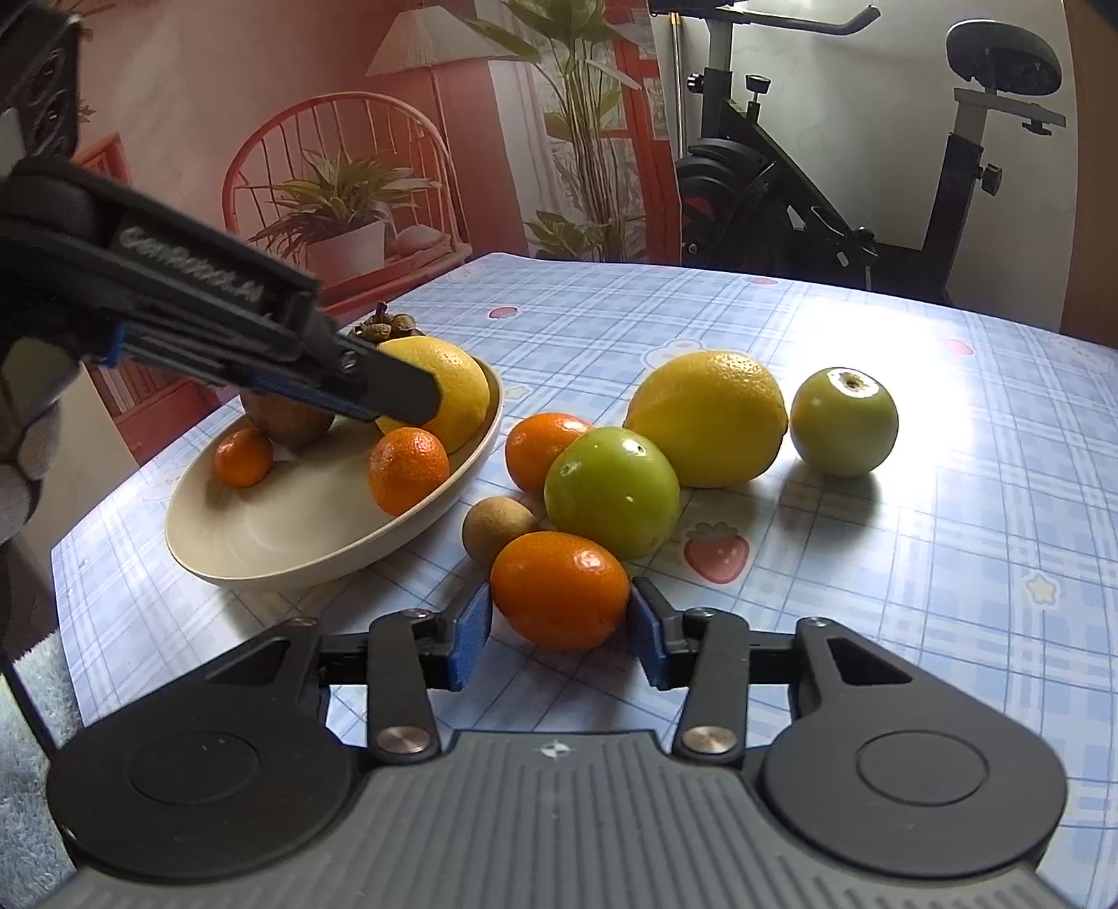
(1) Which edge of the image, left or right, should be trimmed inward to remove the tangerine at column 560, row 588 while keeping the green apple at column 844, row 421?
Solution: Left
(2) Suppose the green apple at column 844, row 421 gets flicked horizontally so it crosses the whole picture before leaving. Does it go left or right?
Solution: Left
